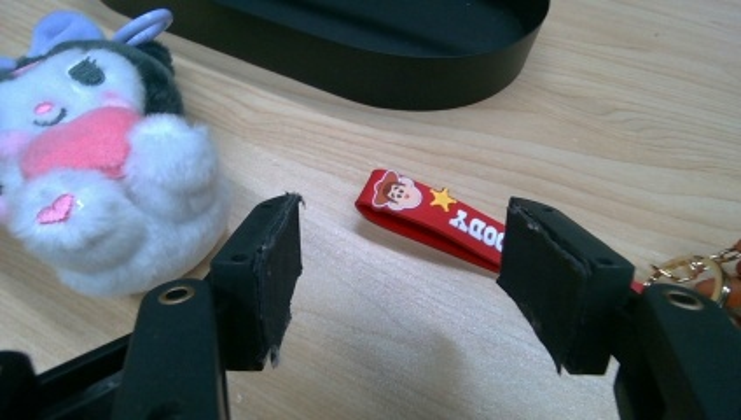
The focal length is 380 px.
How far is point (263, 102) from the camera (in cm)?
18.6
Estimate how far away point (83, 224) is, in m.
0.09
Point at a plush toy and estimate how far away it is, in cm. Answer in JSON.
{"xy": [96, 200], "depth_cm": 9.0}
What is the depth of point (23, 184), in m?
0.09
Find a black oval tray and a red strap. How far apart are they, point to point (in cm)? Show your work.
Black oval tray: at (394, 84), depth ≈ 17.7 cm
Red strap: at (429, 216), depth ≈ 13.4 cm
Difference in the image plane ≈ 6.1 cm
Depth difference = 17.7 − 13.4 = 4.3 cm
Straight-line distance = √(difference in the image plane² + depth difference²) = √(6.1² + 4.3²) = 7.5 cm
